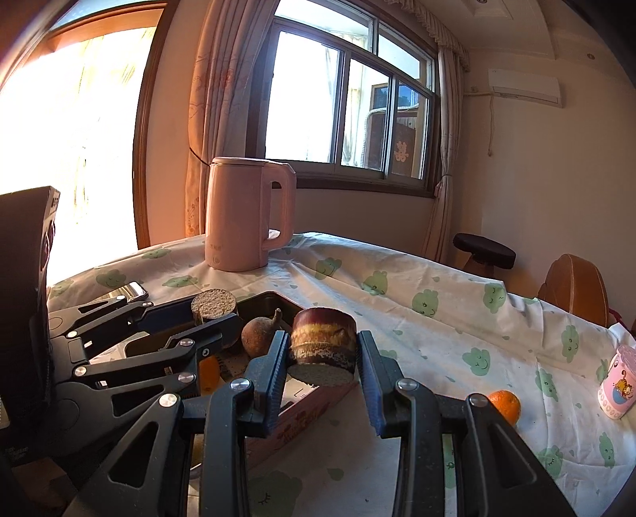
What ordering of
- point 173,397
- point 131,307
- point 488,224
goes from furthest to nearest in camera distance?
point 488,224 → point 131,307 → point 173,397

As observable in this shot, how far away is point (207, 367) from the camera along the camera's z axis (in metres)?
0.20

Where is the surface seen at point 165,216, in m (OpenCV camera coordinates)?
(-0.693, -0.256, 0.914)

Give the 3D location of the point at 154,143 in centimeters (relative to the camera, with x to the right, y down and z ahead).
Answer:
(-70.6, -55.3, 74.6)

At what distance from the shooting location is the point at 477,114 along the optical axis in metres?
1.70

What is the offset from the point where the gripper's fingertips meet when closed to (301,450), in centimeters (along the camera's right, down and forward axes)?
(-1.7, 10.4, 2.8)

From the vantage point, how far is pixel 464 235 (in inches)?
73.44

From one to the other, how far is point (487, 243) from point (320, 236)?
1921mm

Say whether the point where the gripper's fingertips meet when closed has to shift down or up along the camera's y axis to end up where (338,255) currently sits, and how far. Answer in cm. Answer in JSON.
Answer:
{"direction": "up", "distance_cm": 7.1}

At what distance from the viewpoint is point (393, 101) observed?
147.0cm

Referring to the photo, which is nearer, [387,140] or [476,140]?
[387,140]

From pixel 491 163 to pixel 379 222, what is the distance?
4.609 feet

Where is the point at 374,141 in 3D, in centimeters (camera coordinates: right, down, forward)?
(40.2, -99.5, 160.9)

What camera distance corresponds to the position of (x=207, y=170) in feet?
2.85

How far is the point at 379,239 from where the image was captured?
182.1cm

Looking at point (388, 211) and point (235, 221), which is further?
point (388, 211)

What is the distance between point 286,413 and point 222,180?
38.9cm

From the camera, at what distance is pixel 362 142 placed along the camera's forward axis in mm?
1550

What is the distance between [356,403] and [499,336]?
0.25 m

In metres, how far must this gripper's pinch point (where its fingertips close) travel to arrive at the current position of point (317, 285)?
0.28

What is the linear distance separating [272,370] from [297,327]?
0.099 feet

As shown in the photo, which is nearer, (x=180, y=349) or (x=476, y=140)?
(x=180, y=349)

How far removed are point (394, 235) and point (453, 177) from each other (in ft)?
3.32

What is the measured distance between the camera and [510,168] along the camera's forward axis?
5.324 ft

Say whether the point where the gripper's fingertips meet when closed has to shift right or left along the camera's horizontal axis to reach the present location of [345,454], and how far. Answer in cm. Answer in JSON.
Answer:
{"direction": "right", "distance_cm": 1.9}

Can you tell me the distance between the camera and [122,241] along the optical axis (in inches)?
33.18

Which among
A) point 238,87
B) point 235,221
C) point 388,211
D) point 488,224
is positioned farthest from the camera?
point 488,224
